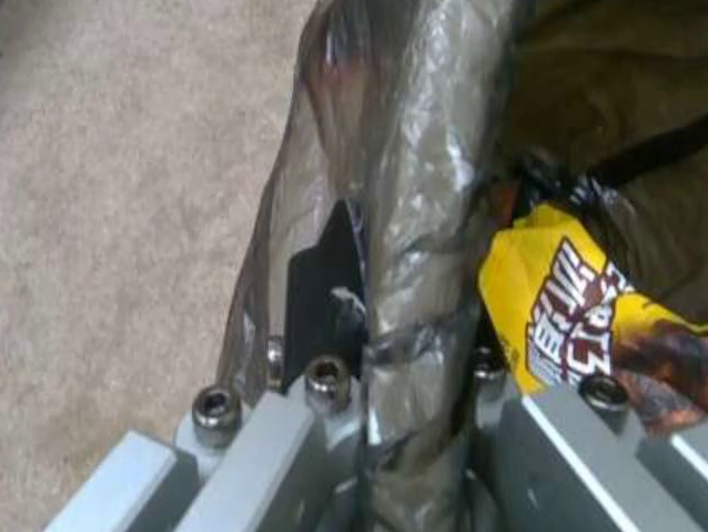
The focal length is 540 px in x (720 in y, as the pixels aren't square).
<question>How far off is pixel (x=205, y=127) from whoever took this picture, in centimeters? Use a full sentence.</question>
<answer>From where the picture was taken, pixel (x=205, y=127) is about 55 centimetres away.</answer>
<question>Tell me how far into the scene pixel (x=180, y=163) sits, measured from the camera. Use centimeters. Use a full sentence.</question>
<answer>Pixel (x=180, y=163) sits 52 centimetres from the camera.</answer>
<question>Say the depth of pixel (x=169, y=184). Use centimeters. Use a full sentence.</question>
<answer>Looking through the camera, pixel (x=169, y=184) is about 51 centimetres away.</answer>
